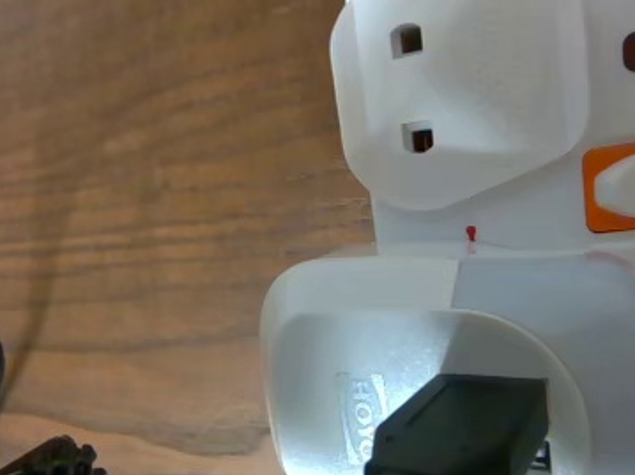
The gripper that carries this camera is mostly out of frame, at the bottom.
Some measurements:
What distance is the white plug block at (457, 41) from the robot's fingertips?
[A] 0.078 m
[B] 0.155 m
A
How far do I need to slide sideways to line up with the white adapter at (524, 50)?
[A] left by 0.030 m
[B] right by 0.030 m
B
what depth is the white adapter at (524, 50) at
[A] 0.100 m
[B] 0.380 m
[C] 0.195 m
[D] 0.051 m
A
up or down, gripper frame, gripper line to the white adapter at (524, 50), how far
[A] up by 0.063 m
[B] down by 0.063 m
A
